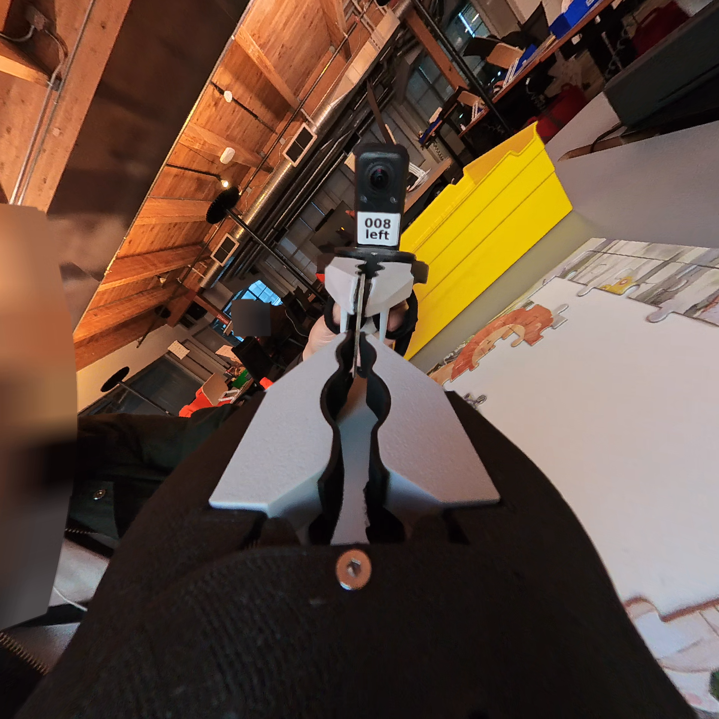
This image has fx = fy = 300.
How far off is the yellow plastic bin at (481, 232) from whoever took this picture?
34.3 centimetres
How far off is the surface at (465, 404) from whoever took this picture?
9.0 centimetres
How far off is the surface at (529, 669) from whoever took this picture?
4.0 centimetres
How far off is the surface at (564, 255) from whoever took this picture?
29.5 centimetres
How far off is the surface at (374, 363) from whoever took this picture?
10.9 centimetres
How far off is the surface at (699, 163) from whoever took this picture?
23.8 centimetres
